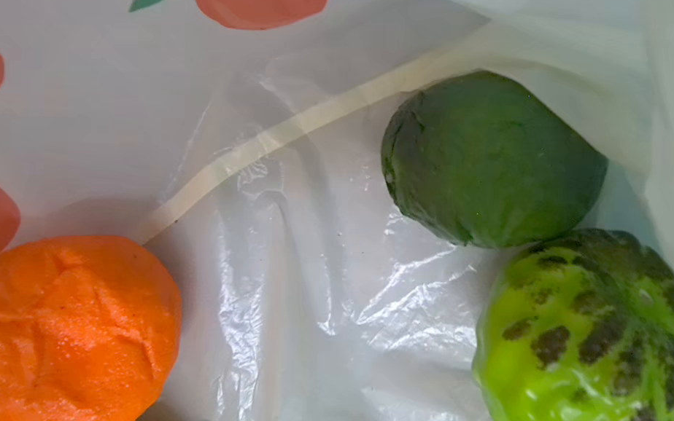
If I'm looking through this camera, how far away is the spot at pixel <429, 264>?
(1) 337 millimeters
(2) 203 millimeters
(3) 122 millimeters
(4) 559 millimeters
(2) 203 millimeters
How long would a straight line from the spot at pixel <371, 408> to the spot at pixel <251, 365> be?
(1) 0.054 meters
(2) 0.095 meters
(1) 0.054 meters
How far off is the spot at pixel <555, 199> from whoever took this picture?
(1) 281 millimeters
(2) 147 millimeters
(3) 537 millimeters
(2) 147 millimeters
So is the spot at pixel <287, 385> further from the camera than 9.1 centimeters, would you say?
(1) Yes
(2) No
(1) Yes
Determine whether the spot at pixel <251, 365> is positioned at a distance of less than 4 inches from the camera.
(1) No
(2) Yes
(1) No
